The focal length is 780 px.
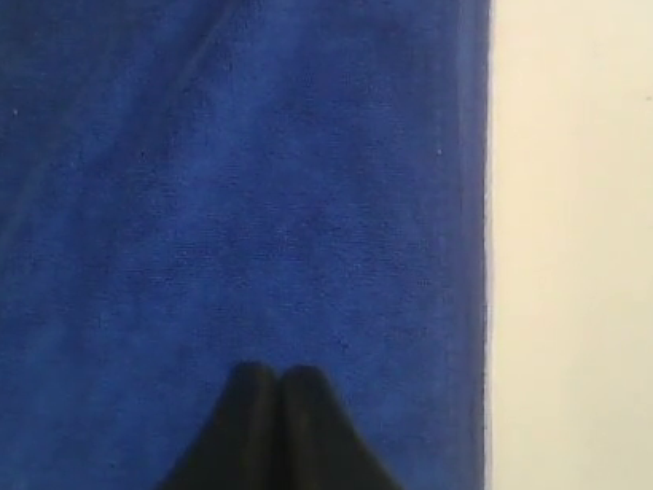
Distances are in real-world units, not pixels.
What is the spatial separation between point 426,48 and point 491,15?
29mm

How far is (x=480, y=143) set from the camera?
0.760ft

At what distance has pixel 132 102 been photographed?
20.8 cm

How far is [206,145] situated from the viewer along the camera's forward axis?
206 mm

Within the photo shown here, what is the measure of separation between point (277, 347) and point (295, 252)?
0.083ft

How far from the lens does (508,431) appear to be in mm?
226

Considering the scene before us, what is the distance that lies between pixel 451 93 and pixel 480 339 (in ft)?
0.231

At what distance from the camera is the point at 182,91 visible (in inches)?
8.22

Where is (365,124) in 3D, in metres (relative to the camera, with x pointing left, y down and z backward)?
(-0.011, -0.033, -0.218)

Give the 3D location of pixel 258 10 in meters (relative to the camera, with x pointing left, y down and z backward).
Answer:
(0.019, -0.066, -0.217)

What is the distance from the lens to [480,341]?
0.223m

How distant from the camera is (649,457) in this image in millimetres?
222

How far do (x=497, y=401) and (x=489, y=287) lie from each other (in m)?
0.032

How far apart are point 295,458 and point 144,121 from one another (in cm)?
13.7

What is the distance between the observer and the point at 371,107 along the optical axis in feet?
0.719

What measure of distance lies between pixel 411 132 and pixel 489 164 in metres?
0.030

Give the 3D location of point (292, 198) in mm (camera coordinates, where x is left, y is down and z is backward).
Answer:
(9, -13, -209)

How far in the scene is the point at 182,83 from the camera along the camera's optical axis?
0.209 m
